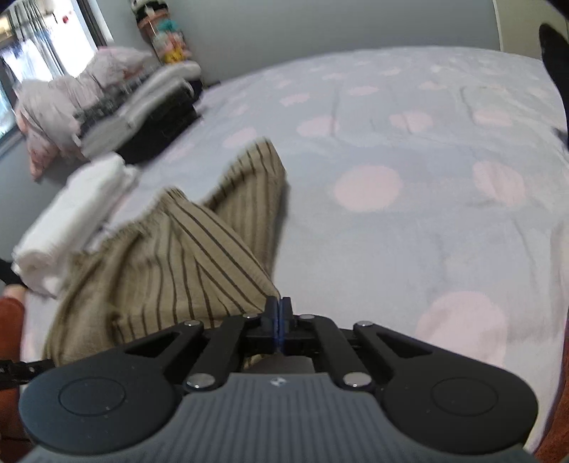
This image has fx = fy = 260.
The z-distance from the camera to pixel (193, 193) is 14.4 in.
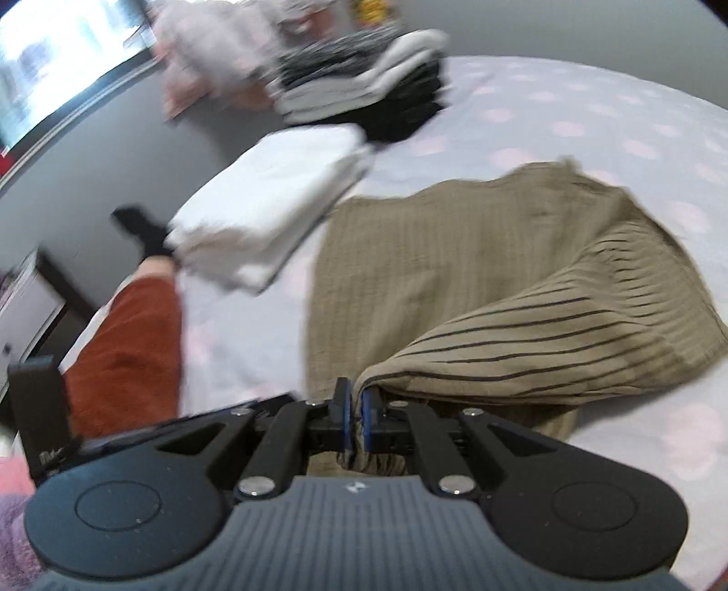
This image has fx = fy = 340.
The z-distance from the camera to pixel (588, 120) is 18.8 in.
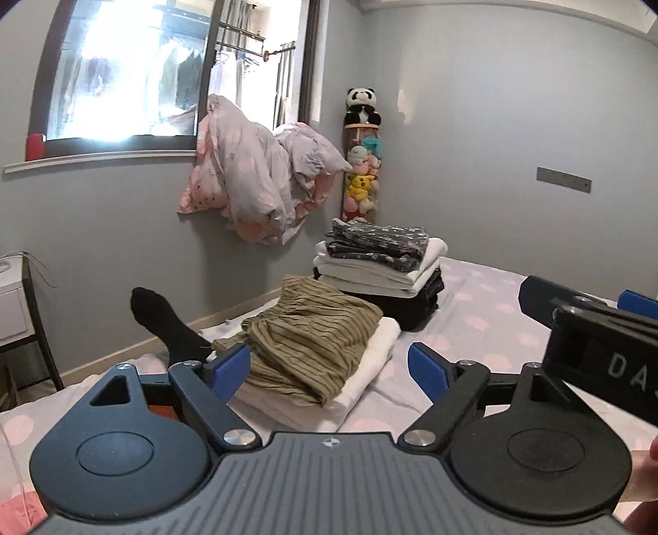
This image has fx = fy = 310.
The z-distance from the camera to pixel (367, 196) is 86.1 in.
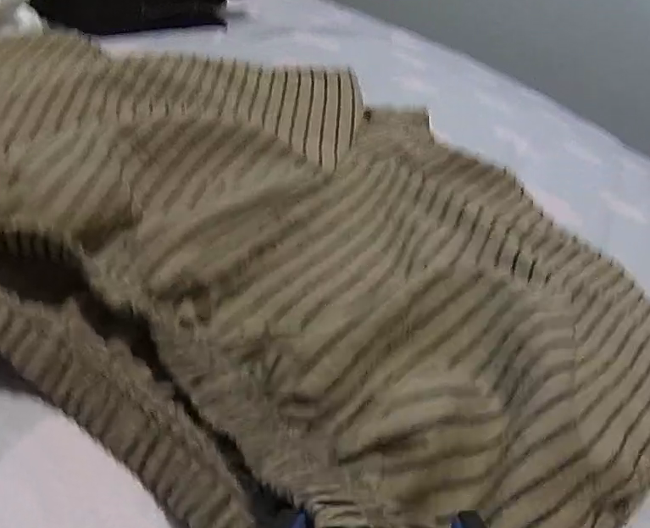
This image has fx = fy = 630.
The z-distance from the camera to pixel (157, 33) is 24.1 in.
